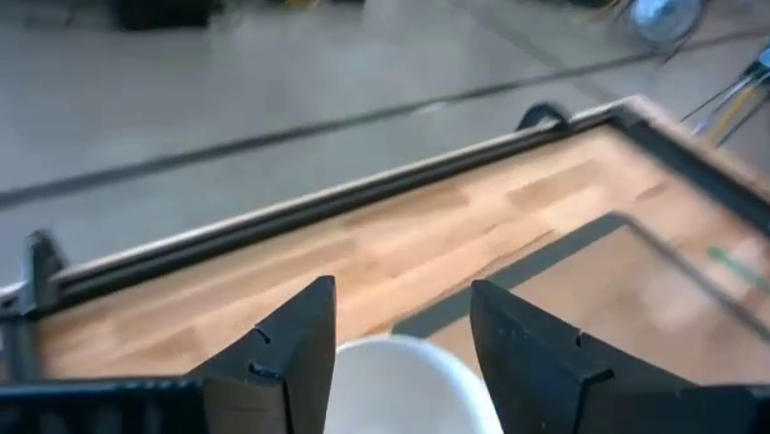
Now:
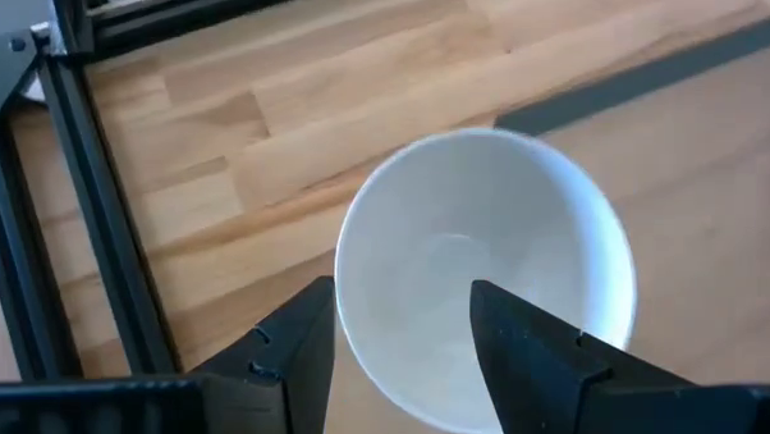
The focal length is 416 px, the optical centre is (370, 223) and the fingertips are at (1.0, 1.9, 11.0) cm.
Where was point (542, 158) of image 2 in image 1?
[433, 359]
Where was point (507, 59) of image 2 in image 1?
[391, 283]
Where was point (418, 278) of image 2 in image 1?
out of view
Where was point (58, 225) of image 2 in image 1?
out of view
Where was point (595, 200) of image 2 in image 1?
[477, 392]
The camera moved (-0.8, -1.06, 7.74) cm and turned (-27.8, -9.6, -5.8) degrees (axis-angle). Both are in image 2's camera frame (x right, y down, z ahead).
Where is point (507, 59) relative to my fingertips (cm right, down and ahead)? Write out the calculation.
Match in image 1: (391, 283)
Lens distortion: small
Corrected for the turn = (391, 283) rotated by (27.8, 9.6, 5.8) degrees = (471, 80)
Disparity in x = 471 − 507 = -36 px
Pixels from centre = 471 − 370 = 101 px
Depth = (focal length × move right − pixels from centre × move ahead) / disparity = (416 × (-0.8) − 101 × 7.74) / (-36) = (-332.8 − 781.74) / (-36) = -1114.54 / (-36) = 31.0 cm
Right of the camera ≈ 10.3 cm
Down from the camera ≈ -12.4 cm
From the fingertips = (right, down, depth) − fingertips = (10.3, -12.4, 31.0) − (1.0, 1.9, 11.0) = (9.3, -14.3, 20.0) cm
Between the fingers? no
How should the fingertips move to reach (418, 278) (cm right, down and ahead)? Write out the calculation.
Match in image 1: out of view, so can't triangulate
Estimated depth ≈ 26.6 cm
Right of the camera = (x − centre x) × depth / focal length = (418 − 370) × 26.6 / 416 = 3.1 cm
Down from the camera = (y − centre y) × depth / focal length = (278 − 223) × 26.6 / 416 = 3.5 cm
From the fingertips = (right, down, depth) − fingertips = (3.1, 3.5, 26.6) − (1.0, 1.9, 11.0) = (2.1, 1.6, 15.6) cm
Between the fingers? no
